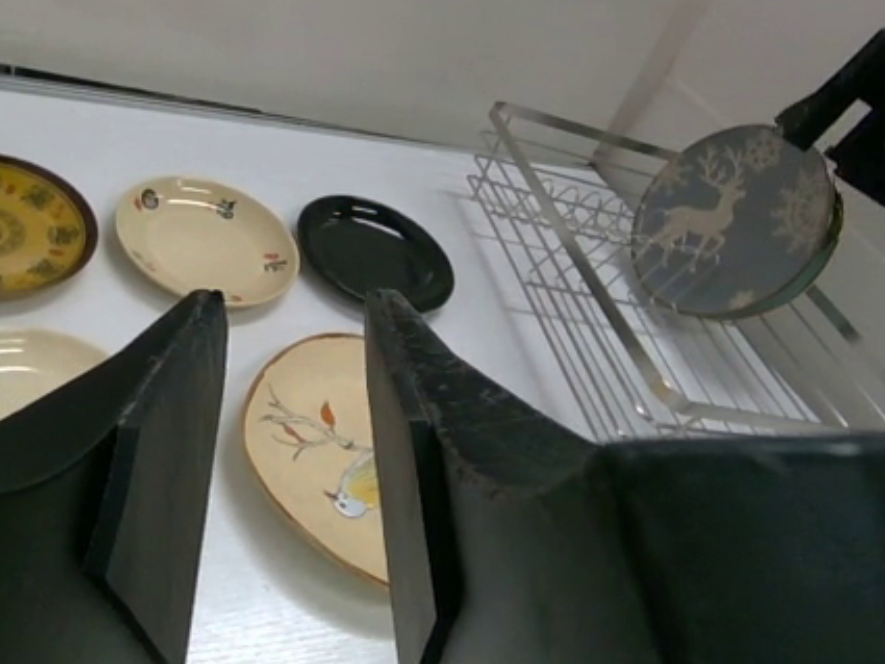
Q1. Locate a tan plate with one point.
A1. <327, 452>

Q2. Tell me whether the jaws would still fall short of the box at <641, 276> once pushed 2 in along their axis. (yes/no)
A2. not in view

